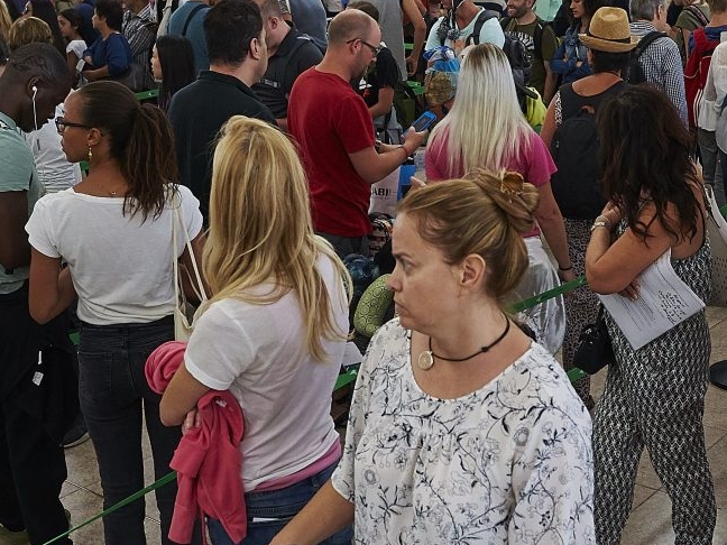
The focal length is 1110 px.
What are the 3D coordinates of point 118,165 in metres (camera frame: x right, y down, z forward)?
(-0.72, -0.32, 3.43)

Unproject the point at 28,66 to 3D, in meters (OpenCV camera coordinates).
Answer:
(-1.18, -0.73, 4.14)

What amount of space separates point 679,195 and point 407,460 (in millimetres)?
1800

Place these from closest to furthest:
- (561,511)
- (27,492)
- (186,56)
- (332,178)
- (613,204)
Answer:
(561,511) < (613,204) < (27,492) < (332,178) < (186,56)

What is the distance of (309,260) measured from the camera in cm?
274

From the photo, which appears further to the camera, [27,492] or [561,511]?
[27,492]

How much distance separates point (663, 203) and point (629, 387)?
69 cm

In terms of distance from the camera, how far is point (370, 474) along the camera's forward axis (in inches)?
79.1

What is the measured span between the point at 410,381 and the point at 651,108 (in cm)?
174

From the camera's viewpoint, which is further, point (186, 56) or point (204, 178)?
point (186, 56)

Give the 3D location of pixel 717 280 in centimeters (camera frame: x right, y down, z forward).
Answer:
(123, 3, 374)

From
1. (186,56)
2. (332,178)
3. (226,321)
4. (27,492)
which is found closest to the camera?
(226,321)

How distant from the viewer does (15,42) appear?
7288 mm

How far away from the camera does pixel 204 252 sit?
2.97m

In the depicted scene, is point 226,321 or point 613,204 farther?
point 613,204

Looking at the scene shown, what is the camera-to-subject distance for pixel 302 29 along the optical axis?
8.90 metres

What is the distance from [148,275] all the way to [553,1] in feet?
24.6

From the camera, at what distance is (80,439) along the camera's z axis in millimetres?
5634

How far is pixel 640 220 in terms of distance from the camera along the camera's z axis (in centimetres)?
339

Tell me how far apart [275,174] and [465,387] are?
101 centimetres

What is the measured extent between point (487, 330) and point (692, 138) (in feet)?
5.96

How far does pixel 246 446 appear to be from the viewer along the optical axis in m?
2.83

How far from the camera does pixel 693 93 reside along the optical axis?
722 cm
